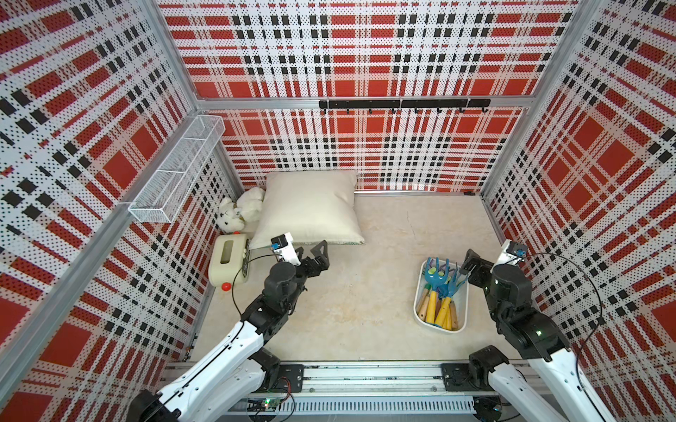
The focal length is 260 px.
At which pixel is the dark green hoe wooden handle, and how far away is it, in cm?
(455, 325), 82.8 cm
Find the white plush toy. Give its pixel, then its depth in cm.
(233, 216), 105.0 cm
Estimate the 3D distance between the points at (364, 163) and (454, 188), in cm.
46.6
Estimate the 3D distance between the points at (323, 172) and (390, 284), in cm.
58.7
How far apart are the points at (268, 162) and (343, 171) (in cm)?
33.8
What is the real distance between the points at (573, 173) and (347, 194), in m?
0.757
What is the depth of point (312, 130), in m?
1.030
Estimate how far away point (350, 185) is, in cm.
114.1
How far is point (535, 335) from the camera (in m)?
0.476
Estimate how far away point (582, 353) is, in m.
0.758
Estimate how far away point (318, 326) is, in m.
0.845
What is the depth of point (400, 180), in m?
1.264
